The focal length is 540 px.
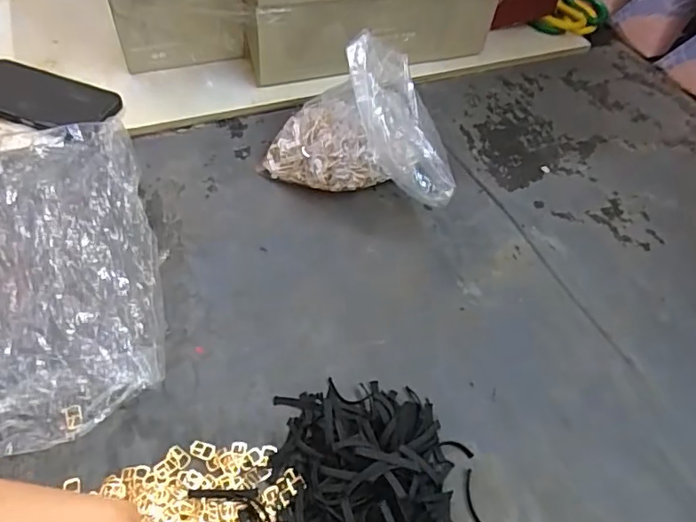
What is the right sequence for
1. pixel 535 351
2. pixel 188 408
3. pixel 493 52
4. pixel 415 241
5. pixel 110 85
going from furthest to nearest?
pixel 493 52 → pixel 110 85 → pixel 415 241 → pixel 535 351 → pixel 188 408

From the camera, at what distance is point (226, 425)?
41.9 cm

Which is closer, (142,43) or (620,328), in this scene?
(620,328)

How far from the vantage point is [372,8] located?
1.987ft

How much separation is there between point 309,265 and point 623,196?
0.358m

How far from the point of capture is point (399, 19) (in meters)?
0.631

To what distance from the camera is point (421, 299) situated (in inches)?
19.75

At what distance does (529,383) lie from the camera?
1.525 ft

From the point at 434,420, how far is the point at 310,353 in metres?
0.115

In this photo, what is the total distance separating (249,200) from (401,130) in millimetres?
170

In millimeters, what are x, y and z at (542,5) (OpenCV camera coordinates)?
(259, -340, 733)

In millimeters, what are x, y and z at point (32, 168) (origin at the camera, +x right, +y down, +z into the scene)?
(-287, -84, 486)

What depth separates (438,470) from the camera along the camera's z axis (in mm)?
408

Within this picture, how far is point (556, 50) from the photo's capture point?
75.6 centimetres

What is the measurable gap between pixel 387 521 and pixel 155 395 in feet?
0.655

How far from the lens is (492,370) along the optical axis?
1.529 feet

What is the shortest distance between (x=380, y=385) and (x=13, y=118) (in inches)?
18.65

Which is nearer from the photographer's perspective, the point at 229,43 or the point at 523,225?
the point at 523,225

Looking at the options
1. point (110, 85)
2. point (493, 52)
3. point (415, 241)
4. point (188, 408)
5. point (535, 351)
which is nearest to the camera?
point (188, 408)

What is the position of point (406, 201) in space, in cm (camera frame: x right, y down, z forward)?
(6.1, -6.2, 57.4)

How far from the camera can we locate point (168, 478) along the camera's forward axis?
1.275 ft

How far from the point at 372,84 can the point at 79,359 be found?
1.042 feet
